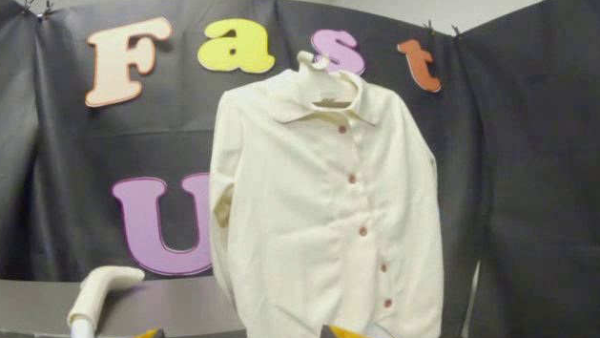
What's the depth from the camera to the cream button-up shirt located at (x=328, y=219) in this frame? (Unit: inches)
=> 19.7 in
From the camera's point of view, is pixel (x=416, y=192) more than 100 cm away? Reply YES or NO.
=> NO
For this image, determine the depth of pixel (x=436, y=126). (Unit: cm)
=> 115.9 cm
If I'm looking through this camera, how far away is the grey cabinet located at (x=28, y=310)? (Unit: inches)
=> 10.1 in
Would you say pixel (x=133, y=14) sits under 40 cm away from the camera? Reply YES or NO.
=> NO
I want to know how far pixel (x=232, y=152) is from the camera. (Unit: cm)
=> 49.1 cm
